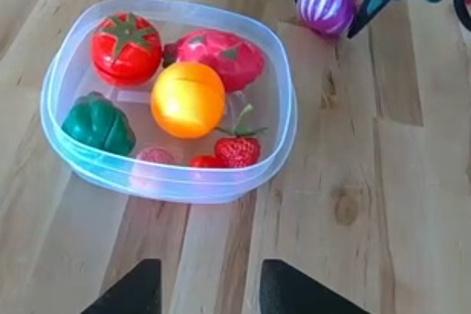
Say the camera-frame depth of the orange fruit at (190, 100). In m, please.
I'd say 0.33 meters.

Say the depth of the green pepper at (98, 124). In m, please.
I'd say 0.32 meters.

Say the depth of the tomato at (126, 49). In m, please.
I'd say 0.35 meters.

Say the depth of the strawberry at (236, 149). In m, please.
I'd say 0.33 meters.

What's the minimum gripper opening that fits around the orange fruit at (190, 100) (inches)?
2 inches

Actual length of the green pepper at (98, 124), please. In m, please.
That's around 0.05 meters.

